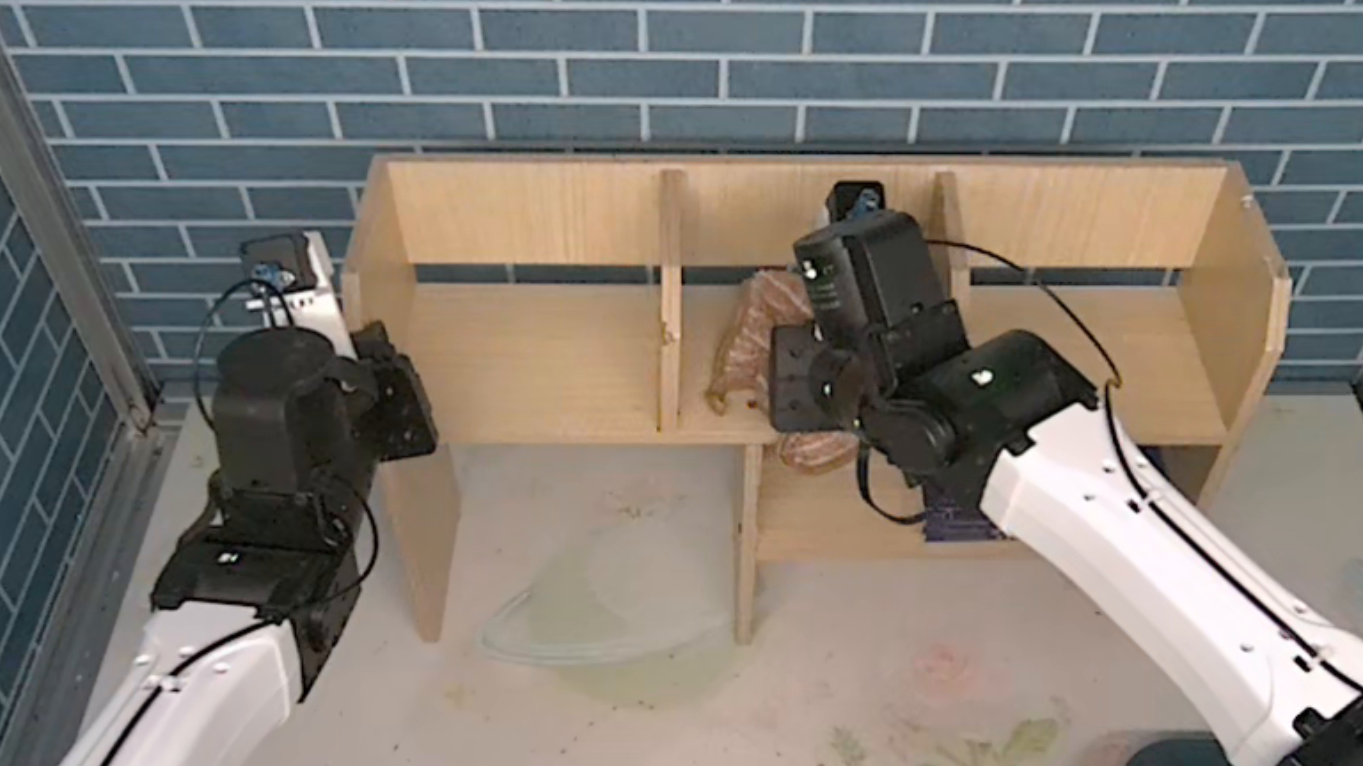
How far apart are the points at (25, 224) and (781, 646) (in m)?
0.717
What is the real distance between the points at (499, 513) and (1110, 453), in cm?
65.7
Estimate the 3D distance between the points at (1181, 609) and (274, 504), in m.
0.424
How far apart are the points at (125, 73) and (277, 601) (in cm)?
62.1
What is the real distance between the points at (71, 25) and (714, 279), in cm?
53.4
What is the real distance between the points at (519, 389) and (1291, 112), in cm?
65.8
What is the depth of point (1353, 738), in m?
0.580
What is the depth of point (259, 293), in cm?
68.3
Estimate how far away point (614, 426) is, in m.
0.864
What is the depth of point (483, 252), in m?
0.919
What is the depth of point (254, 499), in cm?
63.7
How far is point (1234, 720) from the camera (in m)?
0.549
